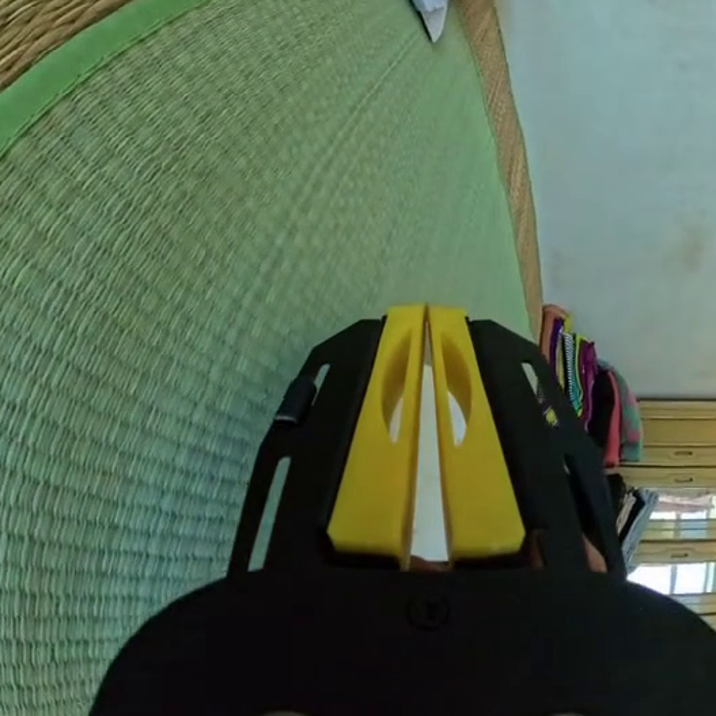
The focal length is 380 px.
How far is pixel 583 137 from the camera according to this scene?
79.6 centimetres

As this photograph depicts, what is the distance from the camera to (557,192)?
99.7 cm

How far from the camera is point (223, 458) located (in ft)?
0.539

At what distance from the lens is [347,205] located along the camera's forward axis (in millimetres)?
235

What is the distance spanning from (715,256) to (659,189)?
420 mm

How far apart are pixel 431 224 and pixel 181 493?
321 mm

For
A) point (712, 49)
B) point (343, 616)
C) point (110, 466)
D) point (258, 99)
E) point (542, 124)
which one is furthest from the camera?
point (542, 124)

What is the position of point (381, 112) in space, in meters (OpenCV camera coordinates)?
(0.012, -0.189, 0.256)

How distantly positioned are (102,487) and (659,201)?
1.367 meters

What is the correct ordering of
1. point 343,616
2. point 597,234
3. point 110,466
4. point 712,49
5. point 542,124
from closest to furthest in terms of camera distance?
point 343,616 → point 110,466 → point 712,49 → point 542,124 → point 597,234

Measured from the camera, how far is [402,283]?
31.3cm

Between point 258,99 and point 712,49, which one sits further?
point 712,49

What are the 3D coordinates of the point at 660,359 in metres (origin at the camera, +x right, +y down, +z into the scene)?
(1.610, 0.039, 1.616)

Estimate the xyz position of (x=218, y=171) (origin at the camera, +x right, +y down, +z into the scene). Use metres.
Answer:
(-0.063, -0.077, 0.147)

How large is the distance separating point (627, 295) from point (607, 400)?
0.649 meters

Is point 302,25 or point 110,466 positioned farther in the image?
point 302,25

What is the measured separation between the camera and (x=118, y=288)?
0.118 metres

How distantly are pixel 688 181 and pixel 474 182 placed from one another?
0.875 meters

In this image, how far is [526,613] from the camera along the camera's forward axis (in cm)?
4.6

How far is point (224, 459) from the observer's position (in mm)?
165

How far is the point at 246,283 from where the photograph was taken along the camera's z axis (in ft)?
0.559

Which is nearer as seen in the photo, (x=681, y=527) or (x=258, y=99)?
(x=258, y=99)

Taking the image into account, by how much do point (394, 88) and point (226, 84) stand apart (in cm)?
19.1
